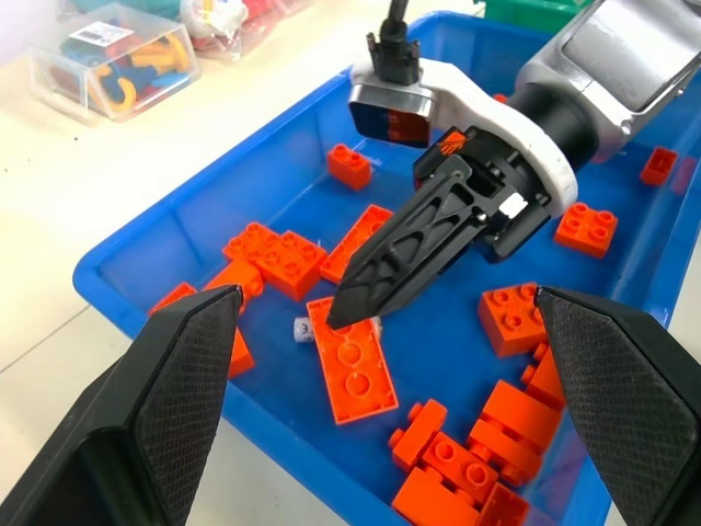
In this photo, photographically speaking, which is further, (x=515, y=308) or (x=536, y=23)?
(x=536, y=23)

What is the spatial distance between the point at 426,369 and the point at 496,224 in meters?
0.080

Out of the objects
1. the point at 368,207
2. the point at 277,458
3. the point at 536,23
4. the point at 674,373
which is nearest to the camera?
the point at 674,373

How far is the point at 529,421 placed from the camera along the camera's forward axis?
177mm

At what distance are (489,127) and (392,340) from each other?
111 mm

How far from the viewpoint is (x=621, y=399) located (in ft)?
0.228

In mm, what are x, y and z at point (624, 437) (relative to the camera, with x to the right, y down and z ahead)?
(45, 27, 69)

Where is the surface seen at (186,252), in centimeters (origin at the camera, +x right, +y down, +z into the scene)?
(-8.9, -0.9, 23.5)

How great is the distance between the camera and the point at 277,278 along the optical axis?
232 mm

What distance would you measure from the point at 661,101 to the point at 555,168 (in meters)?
0.047

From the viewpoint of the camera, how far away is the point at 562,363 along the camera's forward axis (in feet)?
0.297

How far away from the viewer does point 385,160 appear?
312 mm

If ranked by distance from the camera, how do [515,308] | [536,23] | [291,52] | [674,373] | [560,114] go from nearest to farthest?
[674,373]
[560,114]
[515,308]
[536,23]
[291,52]

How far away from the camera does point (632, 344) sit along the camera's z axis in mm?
69

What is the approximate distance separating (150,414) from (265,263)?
17.8 centimetres

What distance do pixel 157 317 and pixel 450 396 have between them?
0.512 feet

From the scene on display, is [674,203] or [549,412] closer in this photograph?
[549,412]

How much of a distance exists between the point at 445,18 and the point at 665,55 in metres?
0.230

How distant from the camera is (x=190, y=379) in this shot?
0.235 ft

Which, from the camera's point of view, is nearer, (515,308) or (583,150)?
(583,150)

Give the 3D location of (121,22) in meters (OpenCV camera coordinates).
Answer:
(-0.217, -0.236, 0.404)

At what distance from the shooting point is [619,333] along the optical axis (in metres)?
0.071

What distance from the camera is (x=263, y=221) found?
27.4 cm
